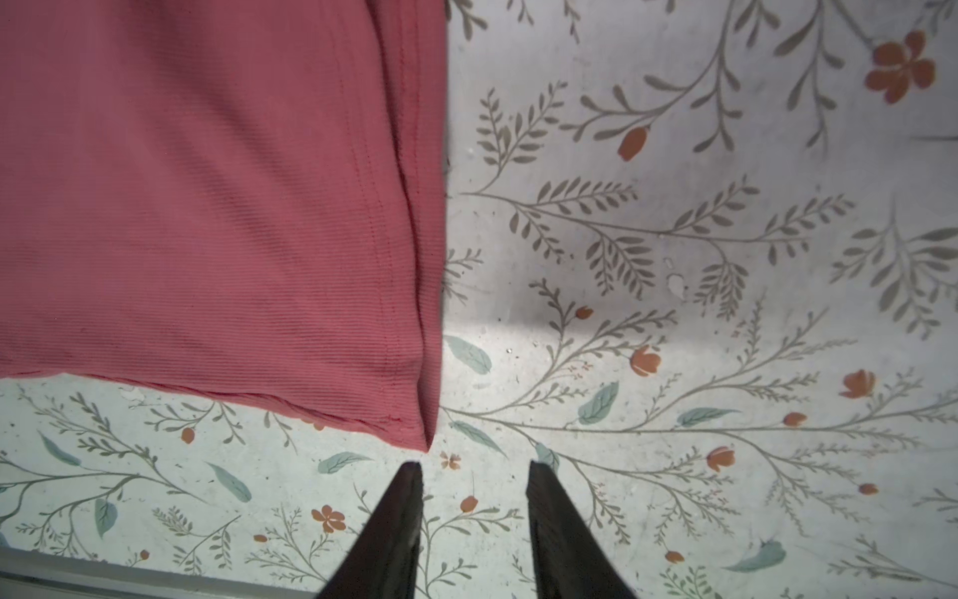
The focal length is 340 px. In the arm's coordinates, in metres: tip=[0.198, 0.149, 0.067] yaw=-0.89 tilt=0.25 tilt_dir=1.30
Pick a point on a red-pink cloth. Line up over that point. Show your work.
Red-pink cloth: at (224, 198)
Going straight down, the gripper lands at: (491, 377)
Offset right in the image ≈ -0.107 m
Offset up in the image ≈ 0.073 m
Image right, in the arm's axes = (cos(yaw), sin(yaw)) = (cos(-0.89), sin(-0.89)) = (0.629, -0.777)
Image up, in the arm's axes = (-sin(yaw), cos(yaw)) = (0.777, 0.629)
Move = offset right × image right + offset up × image up = -0.107 × (0.629, -0.777) + 0.073 × (0.777, 0.629) = (-0.011, 0.129) m
New position = tip + move = (0.198, 0.149) + (-0.011, 0.129) = (0.187, 0.278) m
Length of the move = √((-0.011)² + 0.129²) = 0.129 m
Lined up already (within 0.02 m)? 0.129 ≥ 0.02, so no
